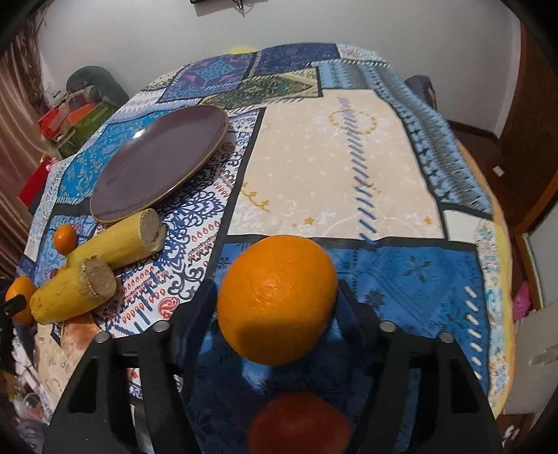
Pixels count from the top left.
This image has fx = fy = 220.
Question: I want to know how far pixel (183,243) is from the camera.
a) 0.153m
b) 0.070m
Answer: a

Question: Please estimate how far pixel (308,397) lies from pixel (417,307).
a) 0.055m
b) 0.083m
Answer: b

Question: What's the depth of pixel (308,397) in this frame?
a) 0.077m
b) 0.042m
Answer: a

Question: Looking at this photo, what's the depth of pixel (188,63)?
a) 0.968m
b) 2.437m
c) 1.536m
Answer: a

Question: Judging from the image, how far is pixel (183,243) from pixel (153,292)?
a) 0.029m
b) 0.044m
Answer: b

Question: dist pixel (111,344) to pixel (241,246)?
a) 0.222m
b) 0.152m
c) 0.104m
Answer: c

